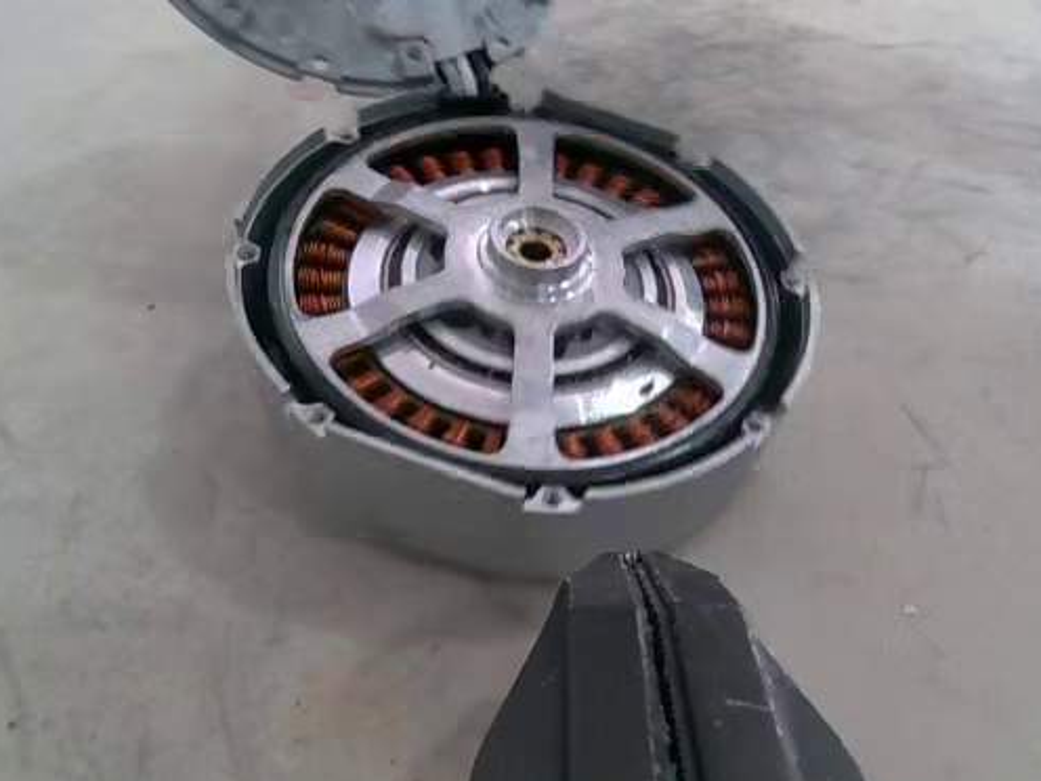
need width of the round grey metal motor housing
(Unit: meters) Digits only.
0.084
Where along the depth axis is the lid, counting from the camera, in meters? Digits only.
0.140
